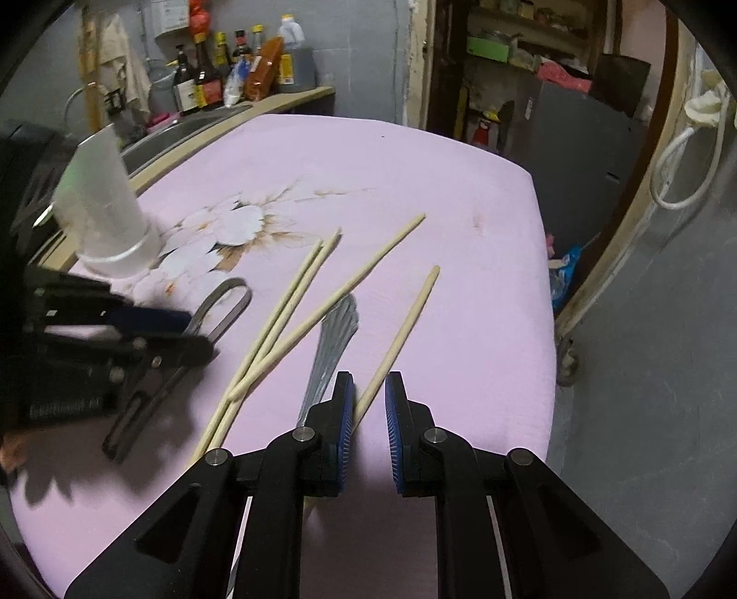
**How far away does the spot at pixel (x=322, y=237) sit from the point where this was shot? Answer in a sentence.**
Its depth is about 20.5 centimeters.

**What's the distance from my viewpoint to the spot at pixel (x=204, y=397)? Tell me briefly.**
13.0 centimeters, roughly.

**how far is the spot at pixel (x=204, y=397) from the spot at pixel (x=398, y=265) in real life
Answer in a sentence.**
My estimate is 14.3 centimeters.

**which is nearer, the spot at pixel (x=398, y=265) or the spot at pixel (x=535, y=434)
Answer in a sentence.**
The spot at pixel (x=535, y=434) is nearer the lens.

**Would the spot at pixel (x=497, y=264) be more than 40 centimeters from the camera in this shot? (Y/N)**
N

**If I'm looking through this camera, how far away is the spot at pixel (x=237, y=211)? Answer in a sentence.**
The depth is 22.6 centimeters.

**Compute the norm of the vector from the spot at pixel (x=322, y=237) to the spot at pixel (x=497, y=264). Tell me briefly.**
approx 12.9 centimeters

